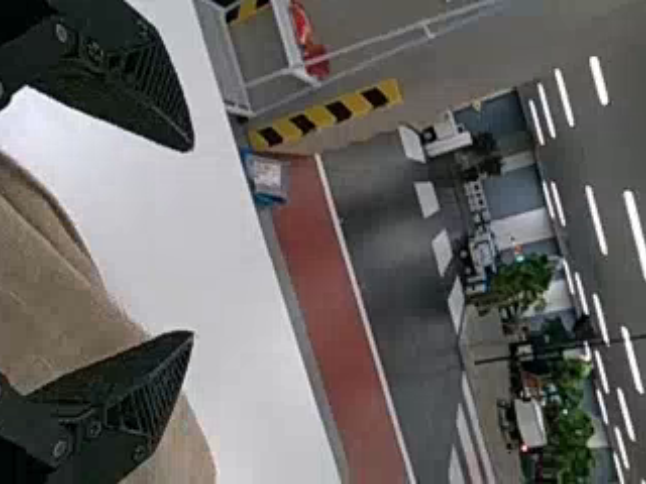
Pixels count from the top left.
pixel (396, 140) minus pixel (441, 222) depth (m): -1.9
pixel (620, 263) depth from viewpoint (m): 6.7
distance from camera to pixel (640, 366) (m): 7.1
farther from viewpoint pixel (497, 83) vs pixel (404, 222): pixel (404, 222)
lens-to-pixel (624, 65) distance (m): 4.4
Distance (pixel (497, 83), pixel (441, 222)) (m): 5.9
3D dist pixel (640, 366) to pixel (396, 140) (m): 5.8
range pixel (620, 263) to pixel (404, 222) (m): 4.1
